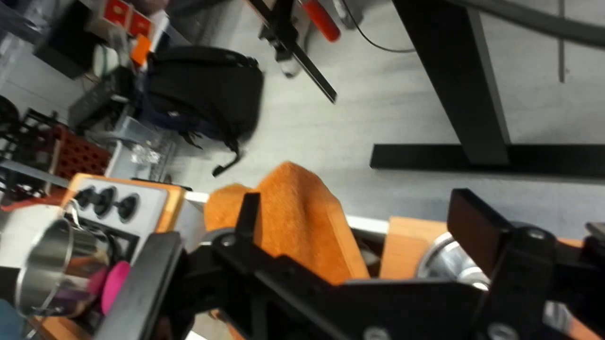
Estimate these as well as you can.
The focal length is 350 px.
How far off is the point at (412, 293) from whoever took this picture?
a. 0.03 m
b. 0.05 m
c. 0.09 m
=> c.
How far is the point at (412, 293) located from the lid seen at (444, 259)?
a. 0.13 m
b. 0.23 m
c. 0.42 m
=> b.
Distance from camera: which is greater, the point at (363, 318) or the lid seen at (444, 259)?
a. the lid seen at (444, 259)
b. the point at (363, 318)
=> a.
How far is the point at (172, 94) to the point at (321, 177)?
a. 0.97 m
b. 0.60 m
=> b.
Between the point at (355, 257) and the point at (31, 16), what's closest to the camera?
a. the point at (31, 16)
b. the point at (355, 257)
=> b.
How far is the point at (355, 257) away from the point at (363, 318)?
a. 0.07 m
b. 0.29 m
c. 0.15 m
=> b.
